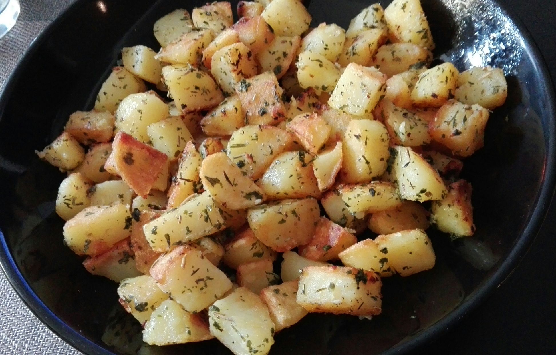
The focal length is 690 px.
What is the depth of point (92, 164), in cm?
35.4
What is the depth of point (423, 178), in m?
0.308
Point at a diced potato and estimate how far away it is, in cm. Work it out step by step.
Position in the image: (340, 290)
Opposite edges: (299, 286), (381, 295)
Span in pixels = √((381 − 299)² + (295 − 286)²) = 82 px
Actual span ≈ 3.5 cm
Distance from the camera = focal length × actual span / span in pixels = 690 × 3.5 / 82 = 29.5 cm
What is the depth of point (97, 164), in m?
0.354
